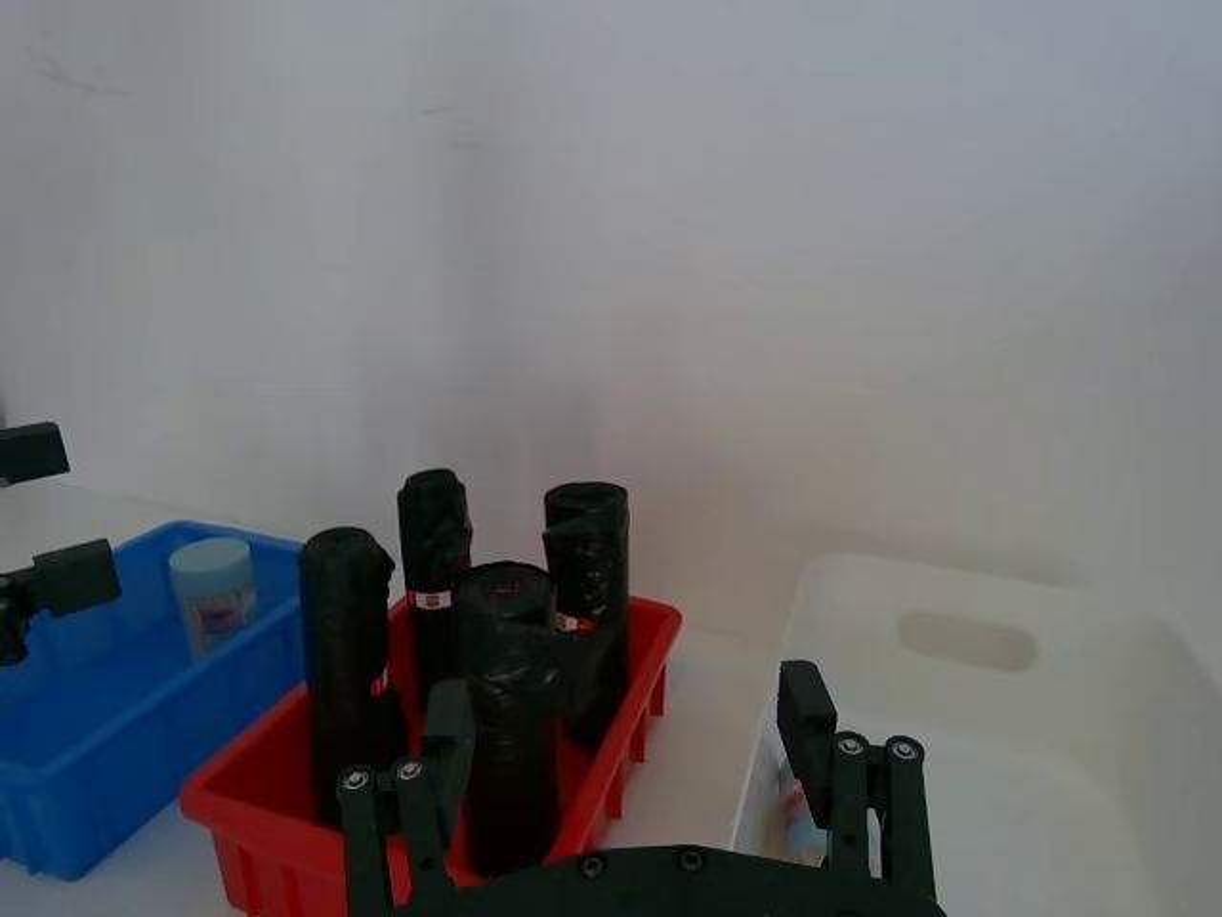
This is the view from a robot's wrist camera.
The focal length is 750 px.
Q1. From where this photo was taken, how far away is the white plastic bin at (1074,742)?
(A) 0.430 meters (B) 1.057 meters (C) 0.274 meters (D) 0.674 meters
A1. A

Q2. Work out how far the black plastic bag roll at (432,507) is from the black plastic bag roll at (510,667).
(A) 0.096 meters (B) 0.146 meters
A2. B

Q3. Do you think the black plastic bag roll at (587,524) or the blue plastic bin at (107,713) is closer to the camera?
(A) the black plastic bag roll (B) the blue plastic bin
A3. A

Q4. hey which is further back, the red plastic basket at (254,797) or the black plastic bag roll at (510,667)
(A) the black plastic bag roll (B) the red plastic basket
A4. B

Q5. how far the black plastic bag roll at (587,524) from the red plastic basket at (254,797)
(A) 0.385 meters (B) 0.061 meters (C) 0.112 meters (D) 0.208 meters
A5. D

